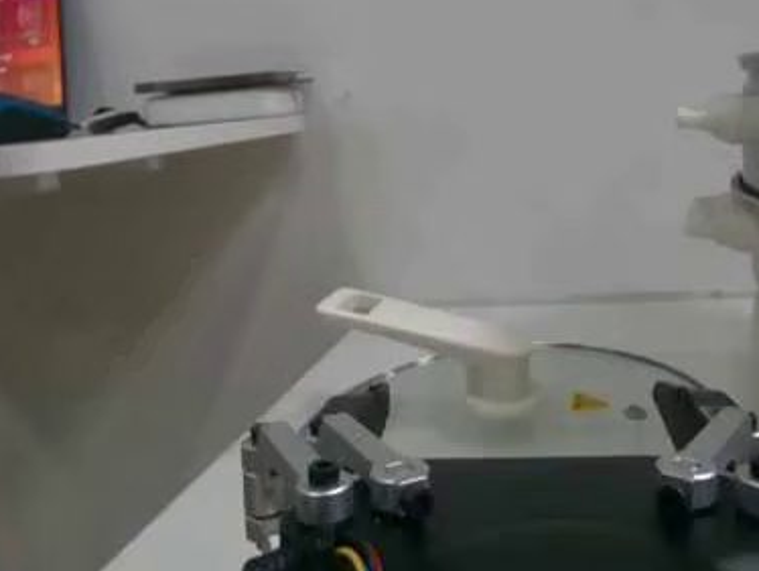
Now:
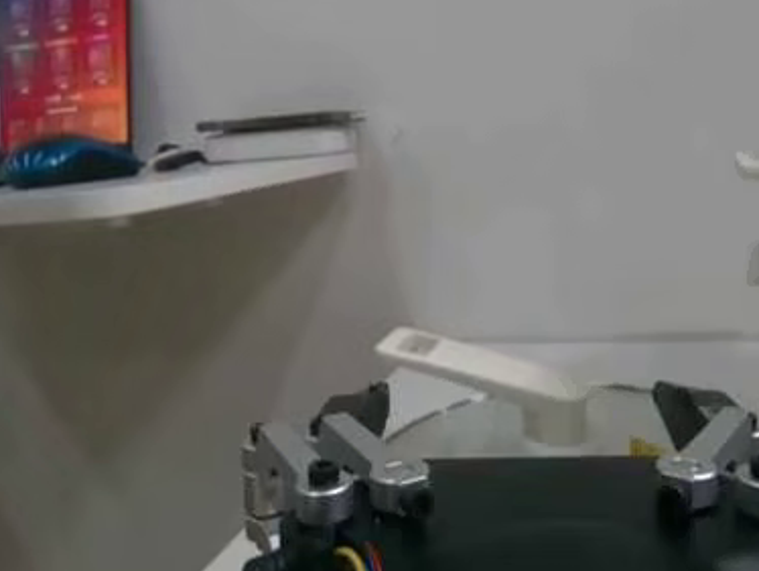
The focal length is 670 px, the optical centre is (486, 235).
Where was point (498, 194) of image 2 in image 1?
[448, 156]
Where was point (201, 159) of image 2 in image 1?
[139, 121]
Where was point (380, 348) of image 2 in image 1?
[321, 307]
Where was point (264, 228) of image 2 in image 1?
[211, 194]
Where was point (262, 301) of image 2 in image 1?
[211, 269]
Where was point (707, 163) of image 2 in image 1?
[656, 123]
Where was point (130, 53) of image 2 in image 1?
[63, 12]
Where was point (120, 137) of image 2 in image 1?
[54, 99]
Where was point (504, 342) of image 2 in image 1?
[457, 305]
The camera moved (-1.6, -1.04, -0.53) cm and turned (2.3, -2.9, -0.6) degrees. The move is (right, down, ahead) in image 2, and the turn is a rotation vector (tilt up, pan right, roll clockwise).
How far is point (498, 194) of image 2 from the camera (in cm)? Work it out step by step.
In image 1: (448, 156)
Lens distortion: small
With the camera's turn undone = (448, 156) rotated by (-2.3, 2.9, 0.6) degrees = (483, 183)
Disparity in x = 483 - 498 = -15 px
Pixels from centre = 483 - 486 = -3 px
Depth = (focal length · move right - pixels from centre · move ahead) / disparity = (670 · (-1.6) - (-3) · (-0.53)) / (-15) = (-1072 - 1.59) / (-15) = -1073.59 / (-15) = 71.6 cm
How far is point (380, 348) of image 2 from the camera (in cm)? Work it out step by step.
In image 1: (321, 307)
Lens distortion: small
With the camera's turn undone = (321, 307) rotated by (-2.3, 2.9, 0.6) degrees = (355, 332)
Disparity in x = 355 - 380 = -25 px
Pixels from centre = 355 - 486 = -131 px
Depth = (focal length · move right - pixels from centre · move ahead) / disparity = (670 · (-1.6) - (-131) · (-0.53)) / (-25) = (-1072 - 69.43) / (-25) = -1141.43 / (-25) = 45.7 cm
